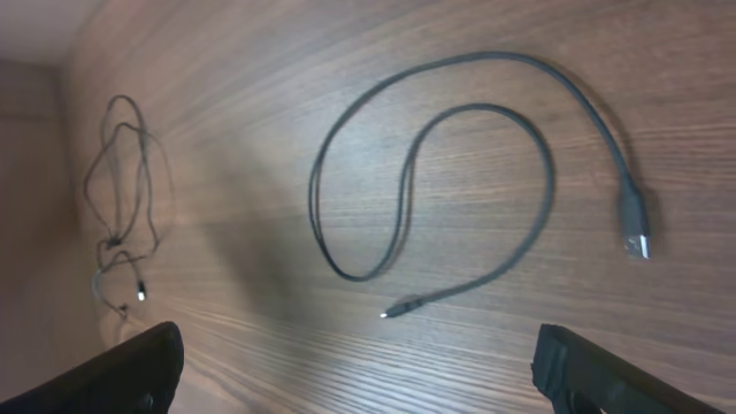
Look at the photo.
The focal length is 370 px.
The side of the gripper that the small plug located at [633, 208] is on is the right.
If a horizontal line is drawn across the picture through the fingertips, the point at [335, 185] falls above it.
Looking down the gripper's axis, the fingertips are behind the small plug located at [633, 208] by 0.127 m.
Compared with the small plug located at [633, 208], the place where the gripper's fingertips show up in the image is lower.
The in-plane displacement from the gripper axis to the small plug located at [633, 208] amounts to 0.158 m right and 0.021 m down.
